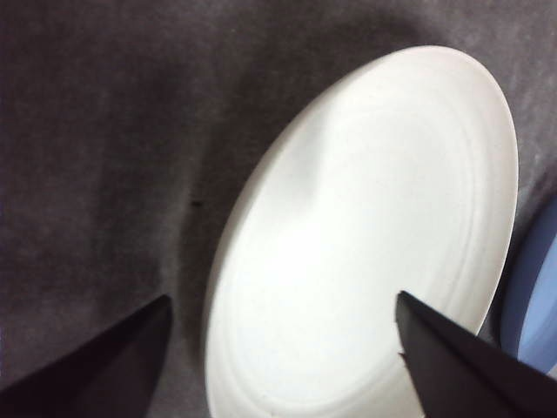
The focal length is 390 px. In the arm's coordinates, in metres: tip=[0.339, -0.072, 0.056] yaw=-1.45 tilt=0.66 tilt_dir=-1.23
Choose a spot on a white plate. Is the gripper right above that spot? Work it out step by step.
White plate: pixel (373, 219)
Spot straight below the gripper: (236, 273)
Error right in the image ~ 0.080 m
Error up in the image ~ 0.007 m
Image right, in the arm's axes = (cos(yaw), sin(yaw)) = (cos(-1.45), sin(-1.45)) = (0.121, -0.993)
Image up, in the arm's axes = (-sin(yaw), cos(yaw)) = (0.993, 0.121)
Move = error right * image right + error up * image up = 0.080 * (0.121, -0.993) + 0.007 * (0.993, 0.121) = (0.017, -0.079) m
Goal = tip + move = (0.339, -0.072) + (0.017, -0.079) = (0.356, -0.151) m
Distance to move = sqrt(0.017**2 + (-0.079)**2) = 0.081 m
Lined up (within 0.02 m)? 0.081 >= 0.02, so no
